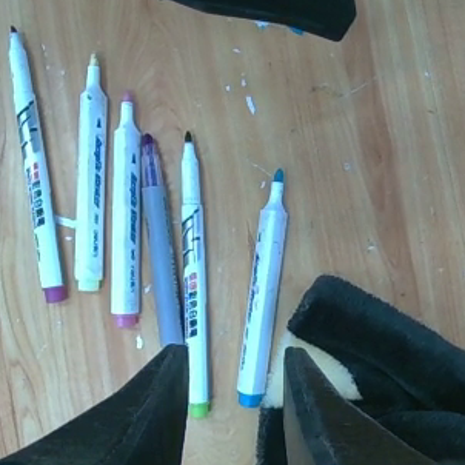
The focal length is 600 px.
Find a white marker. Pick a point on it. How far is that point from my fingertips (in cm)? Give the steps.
Where the fingertips would meet: pixel (234, 363), depth ≈ 14.9 cm
White marker: pixel (267, 268), depth ≈ 27.8 cm
Ahead = object depth - fingertip depth = 27.8 - 14.9 = 12.9 cm
Right of the fingertips ≈ 1.0 cm
Down from the fingertips ≈ -2.7 cm
Distance = sqrt(ahead^2 + right^2 + down^2) = sqrt(12.9^2 + 1.0^2 + (-2.7)^2) = 13.2 cm
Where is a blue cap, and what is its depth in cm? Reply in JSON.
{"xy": [250, 399], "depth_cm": 27.8}
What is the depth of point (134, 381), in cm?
11.7
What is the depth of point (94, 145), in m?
0.279
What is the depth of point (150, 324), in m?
0.290
